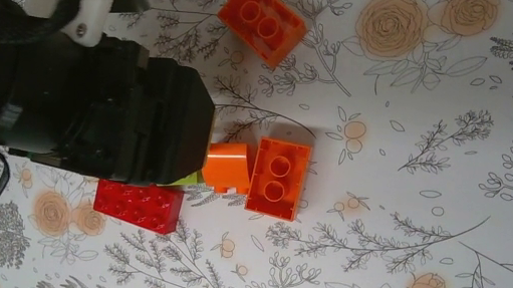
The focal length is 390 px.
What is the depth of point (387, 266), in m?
0.245
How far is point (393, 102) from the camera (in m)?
0.238
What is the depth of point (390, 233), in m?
0.243
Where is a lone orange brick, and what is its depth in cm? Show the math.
Pixel: (262, 19)
Endpoints: (243, 41), (281, 1)
Span in the image = sqrt((281 - 243)^2 + (41 - 1)^2) = 55 px
Physical span ≈ 3.2 cm
Distance = focal length * physical span / span in the image = 390 * 3.2 / 55 = 22.7 cm
